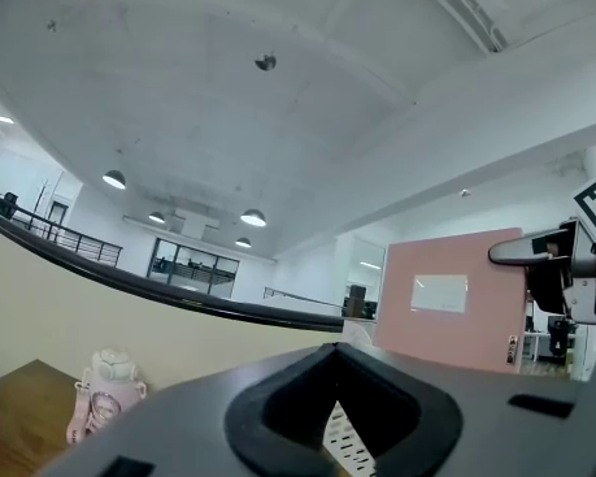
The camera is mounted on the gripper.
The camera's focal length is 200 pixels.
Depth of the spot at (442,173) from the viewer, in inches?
53in or so.
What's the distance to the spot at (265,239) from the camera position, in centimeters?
Maybe 690cm.
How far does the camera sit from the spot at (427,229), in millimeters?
That's 3277mm.
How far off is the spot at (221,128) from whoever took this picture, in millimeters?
Approximately 3299mm.
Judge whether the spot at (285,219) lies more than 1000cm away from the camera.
no
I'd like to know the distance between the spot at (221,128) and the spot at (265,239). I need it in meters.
Just about 4.15m.
